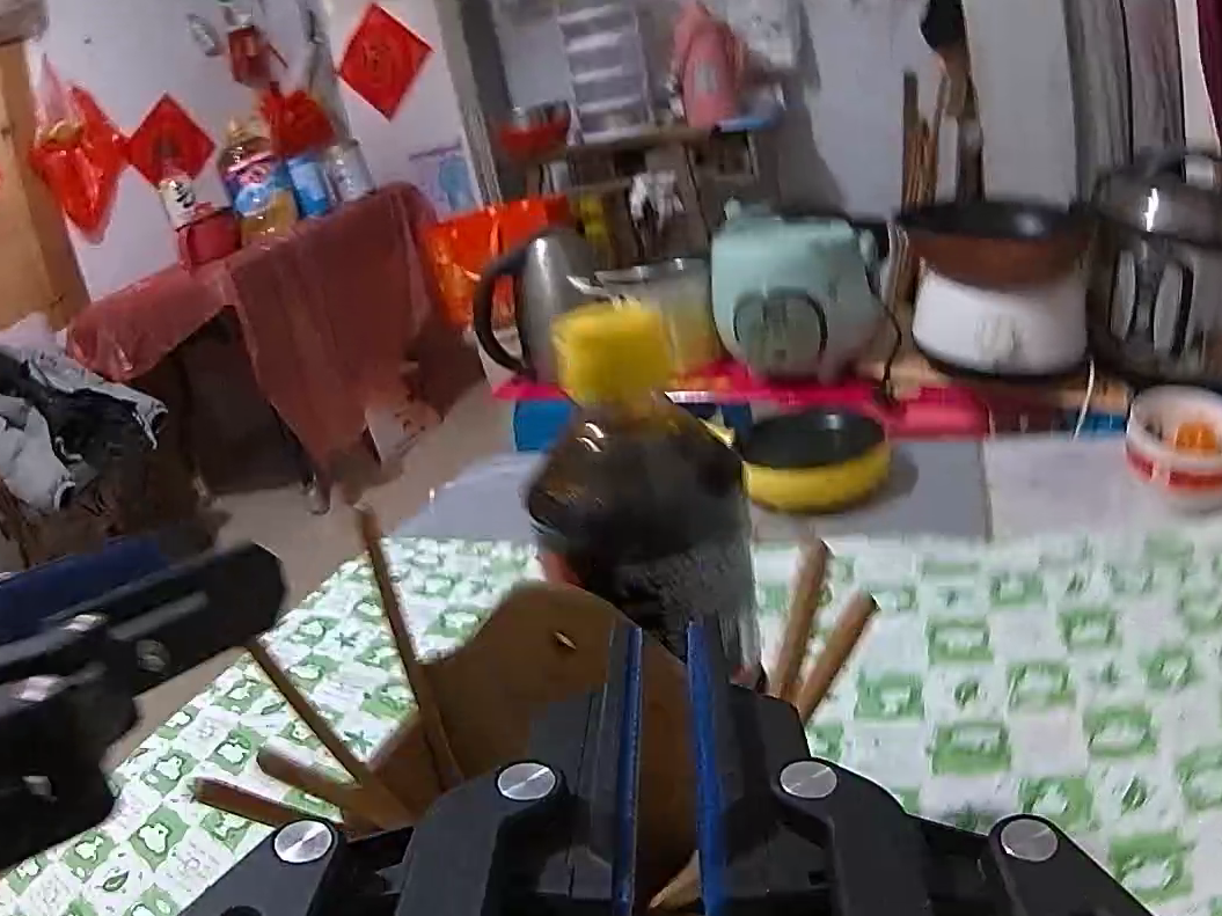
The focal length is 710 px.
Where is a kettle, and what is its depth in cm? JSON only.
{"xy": [553, 271], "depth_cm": 99.1}
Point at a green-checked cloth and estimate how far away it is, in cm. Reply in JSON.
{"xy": [1048, 652], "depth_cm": 39.6}
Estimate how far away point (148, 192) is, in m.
1.947
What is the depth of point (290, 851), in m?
0.064
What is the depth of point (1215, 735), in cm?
29.1
